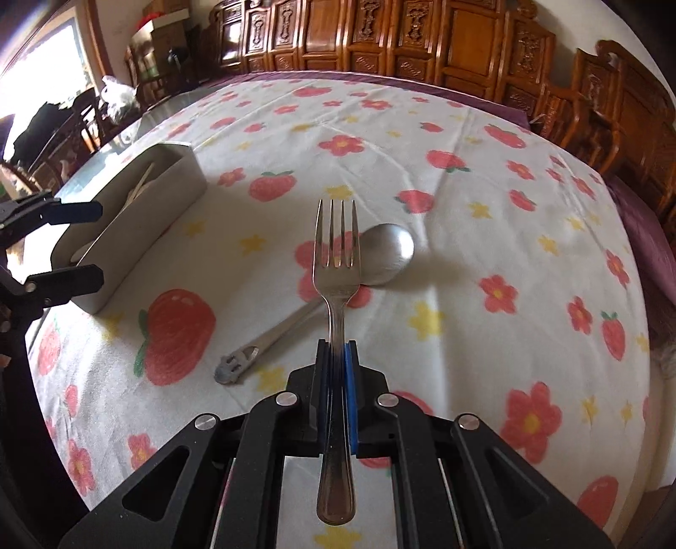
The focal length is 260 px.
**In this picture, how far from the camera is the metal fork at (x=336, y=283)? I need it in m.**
0.149 m

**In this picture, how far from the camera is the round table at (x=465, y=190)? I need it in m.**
0.232 m

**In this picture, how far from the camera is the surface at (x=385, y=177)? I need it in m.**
0.244 m

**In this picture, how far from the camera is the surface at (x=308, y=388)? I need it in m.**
0.090 m

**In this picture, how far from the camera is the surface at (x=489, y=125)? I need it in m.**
0.335 m

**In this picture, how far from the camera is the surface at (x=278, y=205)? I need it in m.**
0.229 m

